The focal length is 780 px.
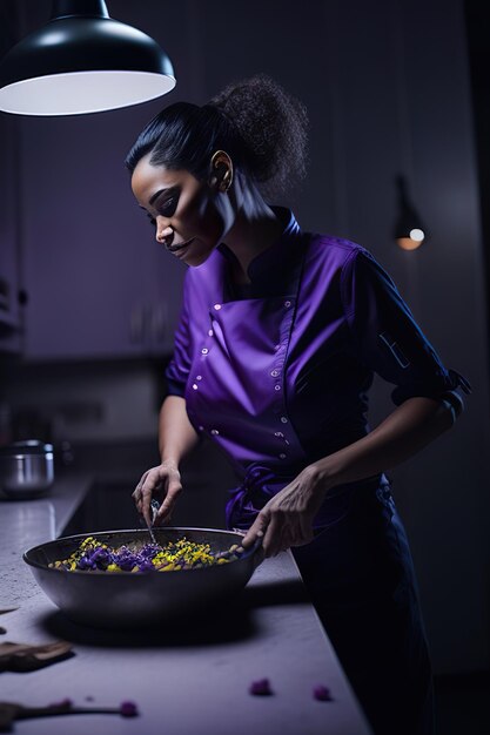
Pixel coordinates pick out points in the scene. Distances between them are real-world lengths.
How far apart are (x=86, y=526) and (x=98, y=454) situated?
65cm

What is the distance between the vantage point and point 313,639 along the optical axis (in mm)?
828

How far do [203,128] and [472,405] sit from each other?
6.31ft

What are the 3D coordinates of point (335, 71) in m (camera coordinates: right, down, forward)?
(0.34, -1.11, 2.94)

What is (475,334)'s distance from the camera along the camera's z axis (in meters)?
2.90

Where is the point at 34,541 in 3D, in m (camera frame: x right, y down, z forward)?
(-0.41, 0.34, 1.52)

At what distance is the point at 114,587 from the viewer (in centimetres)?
81

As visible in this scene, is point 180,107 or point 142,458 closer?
point 180,107

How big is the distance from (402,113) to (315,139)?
35 centimetres

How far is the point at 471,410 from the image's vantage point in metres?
2.88

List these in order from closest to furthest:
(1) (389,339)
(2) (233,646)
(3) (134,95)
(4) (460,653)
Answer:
(2) (233,646), (1) (389,339), (3) (134,95), (4) (460,653)

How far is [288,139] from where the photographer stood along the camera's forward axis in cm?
139

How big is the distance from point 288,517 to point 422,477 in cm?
200

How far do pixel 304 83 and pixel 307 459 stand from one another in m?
2.03

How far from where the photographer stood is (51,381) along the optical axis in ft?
10.8

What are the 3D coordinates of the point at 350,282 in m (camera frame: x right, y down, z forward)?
(0.17, -0.14, 1.25)

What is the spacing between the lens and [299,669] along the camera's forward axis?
738mm

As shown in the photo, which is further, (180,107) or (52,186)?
(52,186)

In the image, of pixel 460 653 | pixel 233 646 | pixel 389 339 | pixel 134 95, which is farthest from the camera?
pixel 460 653

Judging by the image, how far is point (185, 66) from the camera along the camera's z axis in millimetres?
2918

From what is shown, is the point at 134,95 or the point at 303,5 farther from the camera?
the point at 303,5

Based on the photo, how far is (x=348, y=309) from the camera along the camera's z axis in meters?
1.26

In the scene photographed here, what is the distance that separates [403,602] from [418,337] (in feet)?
1.43
